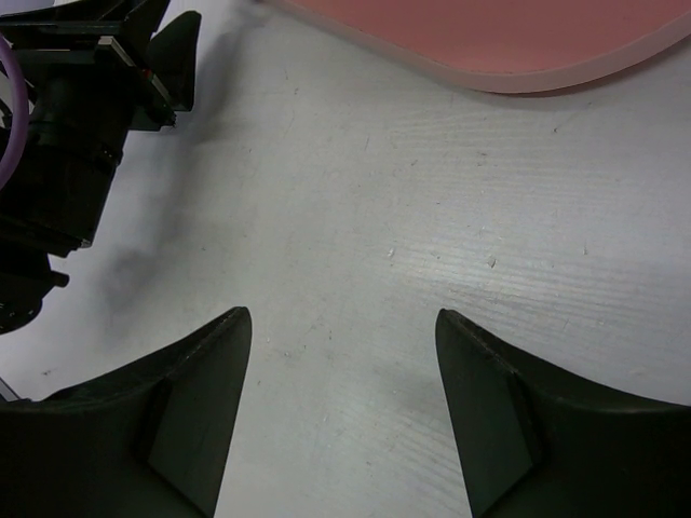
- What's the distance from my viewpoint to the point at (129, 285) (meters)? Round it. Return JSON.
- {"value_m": 0.35}
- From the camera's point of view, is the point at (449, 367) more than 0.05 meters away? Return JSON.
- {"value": true}
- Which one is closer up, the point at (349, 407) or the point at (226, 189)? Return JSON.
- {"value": "point at (349, 407)"}
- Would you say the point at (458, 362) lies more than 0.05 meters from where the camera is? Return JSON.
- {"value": true}
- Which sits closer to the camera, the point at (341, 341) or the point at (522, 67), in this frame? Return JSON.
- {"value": "point at (522, 67)"}
